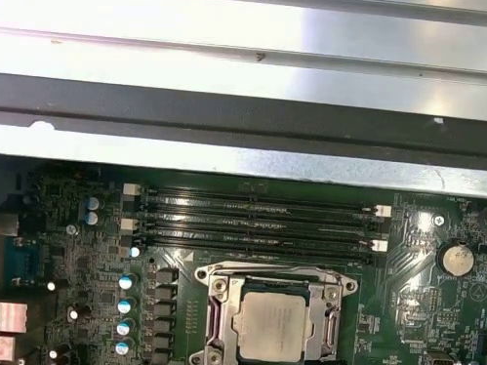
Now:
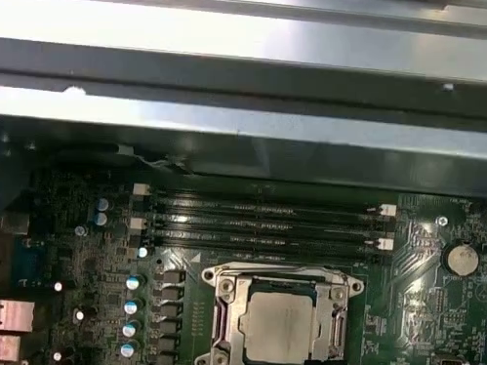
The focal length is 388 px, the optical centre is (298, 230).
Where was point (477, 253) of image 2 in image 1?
[473, 253]
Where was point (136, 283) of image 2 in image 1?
[128, 282]
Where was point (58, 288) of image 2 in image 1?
[51, 287]
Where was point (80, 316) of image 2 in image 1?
[74, 315]
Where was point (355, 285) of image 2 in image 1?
[349, 284]
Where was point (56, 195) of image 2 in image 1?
[45, 193]
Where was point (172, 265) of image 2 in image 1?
[164, 264]
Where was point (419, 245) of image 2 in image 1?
[414, 244]
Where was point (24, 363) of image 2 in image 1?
[21, 361]
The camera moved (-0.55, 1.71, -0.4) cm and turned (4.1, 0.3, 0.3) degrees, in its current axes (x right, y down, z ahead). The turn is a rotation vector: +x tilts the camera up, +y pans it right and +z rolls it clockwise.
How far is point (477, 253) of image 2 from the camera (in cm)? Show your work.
Match in image 1: (473, 253)
Lens distortion: small
With the camera's turn undone = (473, 253) rotated by (-4.1, -0.3, -0.3) degrees = (472, 280)
Parallax in y = 280 - 253 = 27 px
Pixels from centre = 280 - 230 = 50 px
Depth = (focal length * move down - pixels from centre * move ahead) / parallax = (388 * 1.71 - 50 * (-0.4)) / 27 = (663.48 - (-20)) / 27 = 683.48 / 27 = 25.3 cm
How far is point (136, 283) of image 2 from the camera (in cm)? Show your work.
Match in image 1: (128, 282)
Lens distortion: small
With the camera's turn undone = (128, 282) rotated by (-4.1, -0.3, -0.3) degrees = (124, 312)
Parallax in y = 312 - 283 = 29 px
Pixels from centre = 312 - 230 = 82 px
Depth = (focal length * move down - pixels from centre * move ahead) / parallax = (388 * 1.71 - 82 * (-0.4)) / 29 = (663.48 - (-32.8)) / 29 = 696.28 / 29 = 24.0 cm
